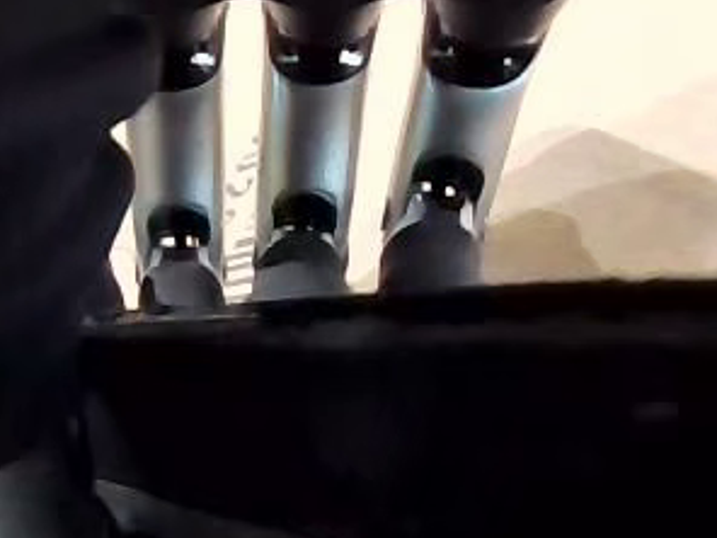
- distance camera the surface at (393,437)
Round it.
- 6 cm, roughly.
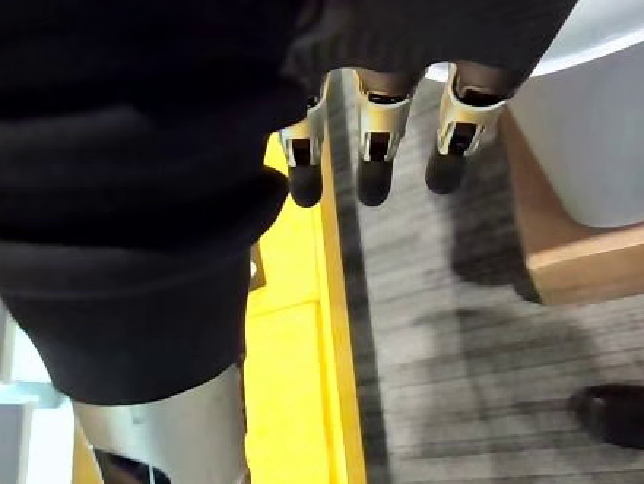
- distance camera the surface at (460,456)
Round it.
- 57 cm, roughly.
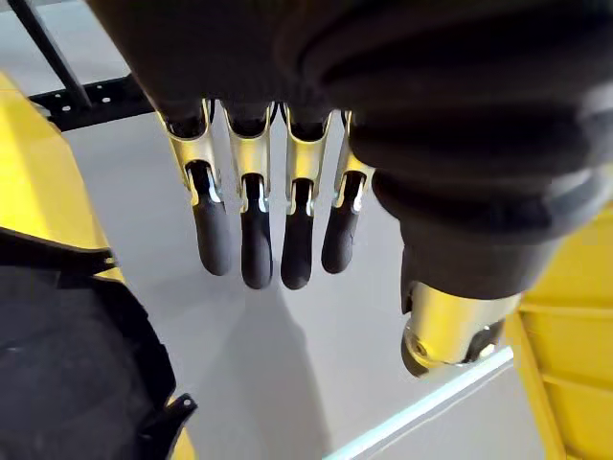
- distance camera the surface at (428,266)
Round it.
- 10 cm, roughly.
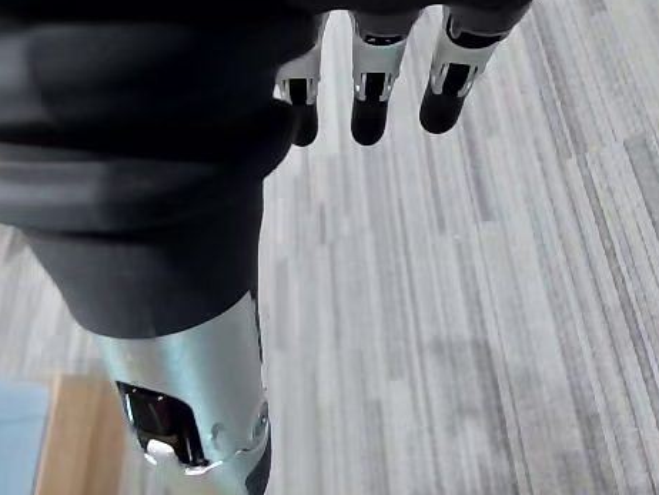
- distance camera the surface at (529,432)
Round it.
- 55 cm, roughly.
